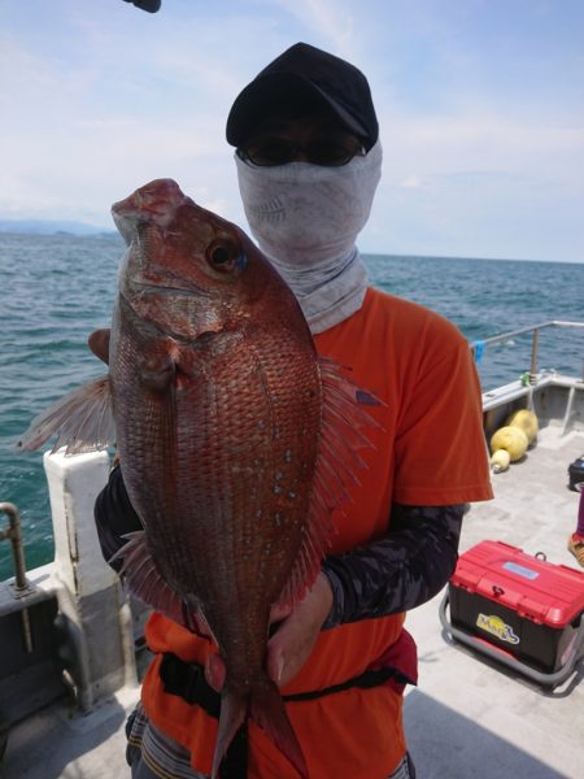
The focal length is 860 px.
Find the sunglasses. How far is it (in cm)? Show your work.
Pixel: (306, 149)
Edges: (238, 152), (364, 152)
Size in pixels = 364 − 238 = 126 px
Real size ≈ 15.8 cm
Distance = focal length × real size / size in pixels = 860 × 15.8 / 126 = 107.8 cm
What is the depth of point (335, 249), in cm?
112.9
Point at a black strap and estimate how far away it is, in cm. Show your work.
Pixel: (212, 700)
Edges: (168, 692), (409, 679)
Size in pixels = √((409 − 168)² + (692 − 679)²) = 241 px
Real size ≈ 30.3 cm
Distance = focal length × real size / size in pixels = 860 × 30.3 / 241 = 108.1 cm
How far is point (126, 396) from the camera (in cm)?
87.0
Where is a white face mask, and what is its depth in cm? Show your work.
Pixel: (313, 229)
Edges: (297, 162), (336, 321)
Size in pixels = √((336 − 297)² + (321 − 162)²) = 164 px
Real size ≈ 21.0 cm
Distance = focal length × real size / size in pixels = 860 × 21.0 / 164 = 110.1 cm
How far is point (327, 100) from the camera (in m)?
0.988
